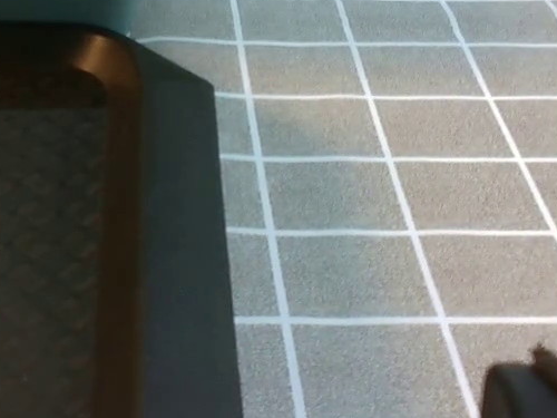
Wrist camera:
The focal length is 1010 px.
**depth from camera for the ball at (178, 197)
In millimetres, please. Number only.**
not in view

**Tell me how far into the scene the spot at (87, 27) sits, measured from the camera. In millimetres, please. Number only.**
390

